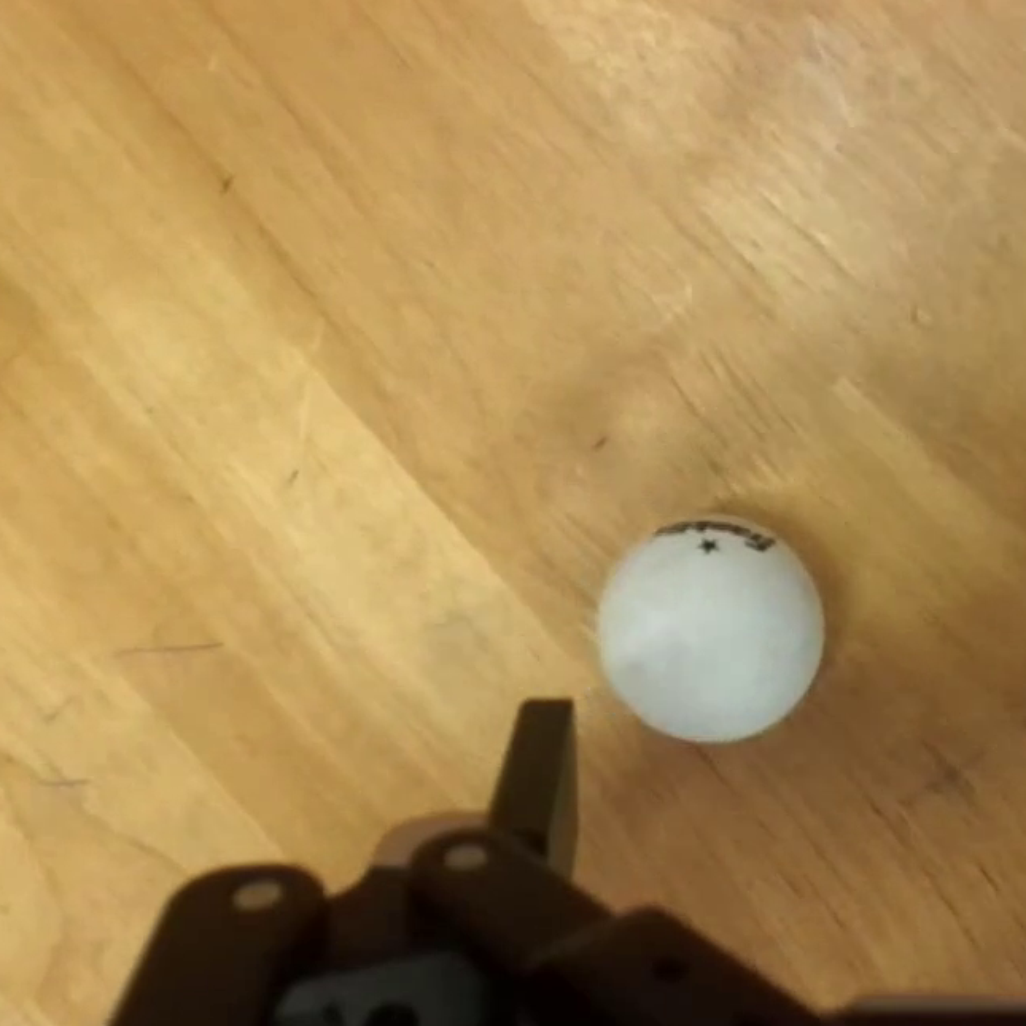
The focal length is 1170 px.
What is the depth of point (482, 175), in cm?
22.0
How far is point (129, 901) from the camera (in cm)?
25.2
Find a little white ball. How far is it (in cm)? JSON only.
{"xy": [708, 637], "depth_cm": 19.0}
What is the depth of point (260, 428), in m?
0.233
